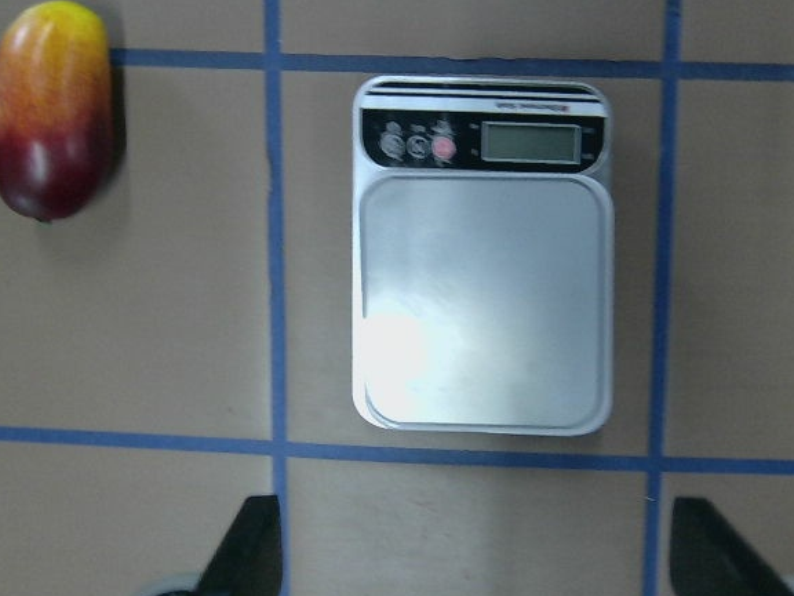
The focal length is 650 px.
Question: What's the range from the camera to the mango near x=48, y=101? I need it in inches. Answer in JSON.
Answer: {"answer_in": 14.0}

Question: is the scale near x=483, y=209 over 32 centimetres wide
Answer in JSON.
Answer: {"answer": false}

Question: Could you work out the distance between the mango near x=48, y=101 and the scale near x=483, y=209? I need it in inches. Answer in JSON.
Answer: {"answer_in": 9.8}

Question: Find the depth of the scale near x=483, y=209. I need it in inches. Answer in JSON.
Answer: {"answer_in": 14.4}

